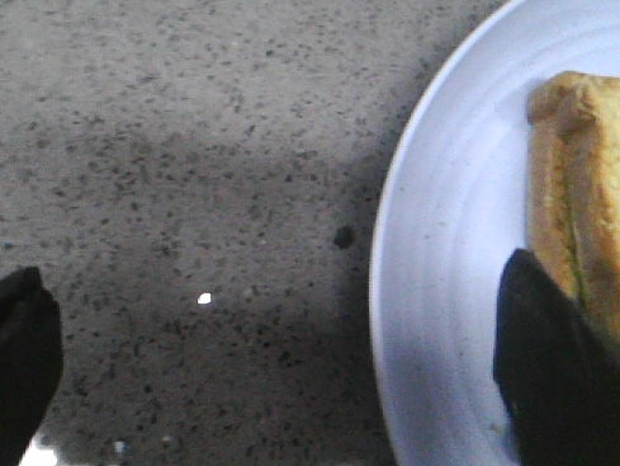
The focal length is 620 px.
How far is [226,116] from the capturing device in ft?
0.640

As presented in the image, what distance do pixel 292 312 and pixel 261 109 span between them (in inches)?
2.55

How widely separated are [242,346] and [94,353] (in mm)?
42

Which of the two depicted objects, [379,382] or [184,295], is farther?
[184,295]

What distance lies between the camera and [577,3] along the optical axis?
0.190 m

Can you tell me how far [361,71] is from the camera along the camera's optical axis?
0.671 feet

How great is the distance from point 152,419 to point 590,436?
5.01 inches

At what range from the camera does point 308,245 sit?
192 millimetres

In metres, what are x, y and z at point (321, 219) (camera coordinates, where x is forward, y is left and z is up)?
(0.194, -0.004, 0.004)

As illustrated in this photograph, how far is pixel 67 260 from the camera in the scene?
0.594 feet

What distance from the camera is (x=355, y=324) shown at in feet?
0.625

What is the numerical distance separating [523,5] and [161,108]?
4.45 inches

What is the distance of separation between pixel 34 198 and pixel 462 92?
0.427 feet

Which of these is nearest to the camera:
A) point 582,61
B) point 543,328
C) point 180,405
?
point 543,328

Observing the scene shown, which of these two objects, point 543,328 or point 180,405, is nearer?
point 543,328

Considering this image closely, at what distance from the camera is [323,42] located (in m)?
0.204

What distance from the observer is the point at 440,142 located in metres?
0.185

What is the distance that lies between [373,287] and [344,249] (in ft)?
0.112

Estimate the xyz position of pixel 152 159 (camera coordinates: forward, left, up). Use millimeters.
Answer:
(189, 48, 23)

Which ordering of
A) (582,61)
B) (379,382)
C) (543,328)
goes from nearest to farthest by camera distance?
1. (543,328)
2. (379,382)
3. (582,61)

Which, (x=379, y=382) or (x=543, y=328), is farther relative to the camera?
(x=379, y=382)

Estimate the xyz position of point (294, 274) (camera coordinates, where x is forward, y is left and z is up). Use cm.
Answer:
(19.0, 0.5, -1.3)

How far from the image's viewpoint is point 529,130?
7.90 inches
